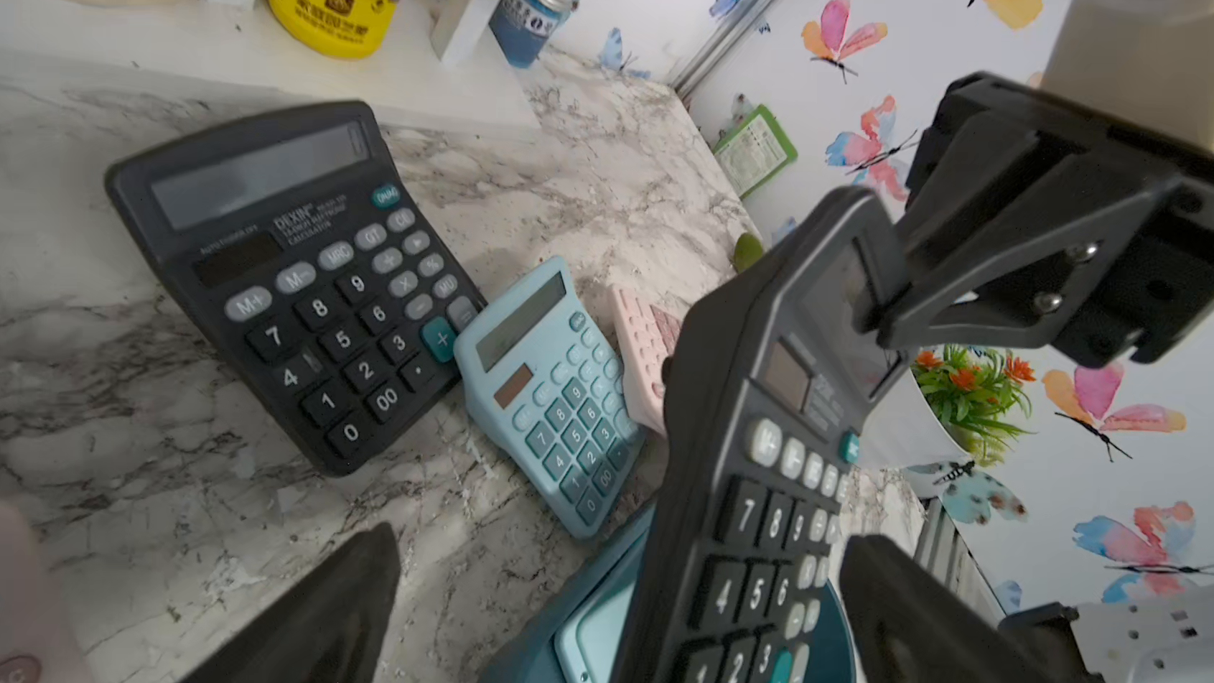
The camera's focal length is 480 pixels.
If a detector's box for the black calculator at [297, 253] landed squarely on the pink calculator at [646, 325], is the box displaced to the left or right of where it belongs?
Answer:
right
Suppose the lens faces south horizontally: is the black calculator at [297, 253] more to the east or west of the image centre?
Answer:
east
